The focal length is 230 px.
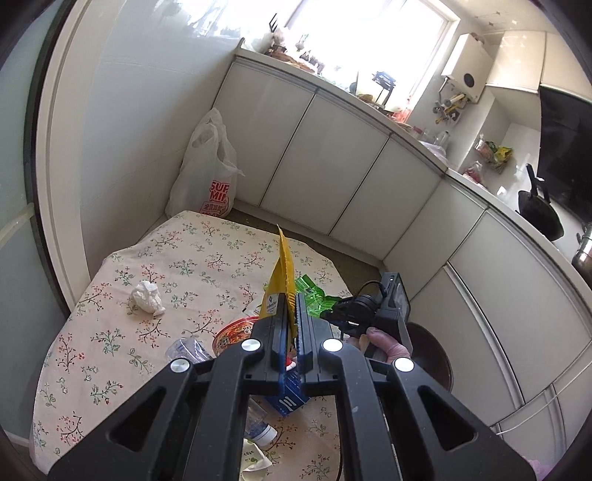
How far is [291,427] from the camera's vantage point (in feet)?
0.85

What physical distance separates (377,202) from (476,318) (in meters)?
0.75

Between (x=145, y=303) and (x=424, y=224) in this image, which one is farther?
(x=424, y=224)

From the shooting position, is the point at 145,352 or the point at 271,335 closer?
the point at 271,335

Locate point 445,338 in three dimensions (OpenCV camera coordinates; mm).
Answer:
(621, 377, 712)

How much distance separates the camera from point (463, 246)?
788 mm

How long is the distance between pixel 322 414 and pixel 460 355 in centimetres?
67.4

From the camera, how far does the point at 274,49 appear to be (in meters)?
1.06

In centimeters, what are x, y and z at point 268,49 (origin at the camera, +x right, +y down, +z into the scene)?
(-14.2, -118.0, 99.5)

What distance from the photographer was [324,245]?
1.28m

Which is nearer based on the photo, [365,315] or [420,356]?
[365,315]

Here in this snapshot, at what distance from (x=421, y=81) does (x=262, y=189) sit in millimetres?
1496

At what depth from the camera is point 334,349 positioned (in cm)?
7.5

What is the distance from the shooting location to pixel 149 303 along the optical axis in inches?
11.76

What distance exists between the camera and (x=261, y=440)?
0.666 feet

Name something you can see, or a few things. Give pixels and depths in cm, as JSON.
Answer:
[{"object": "cabinets", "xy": [325, 155], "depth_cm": 99.0}, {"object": "plastic bag", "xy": [207, 174], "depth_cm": 81.9}, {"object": "crumpled tissue", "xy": [145, 298], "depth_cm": 29.7}]

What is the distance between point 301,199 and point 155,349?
0.96m

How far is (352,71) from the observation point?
3.922ft
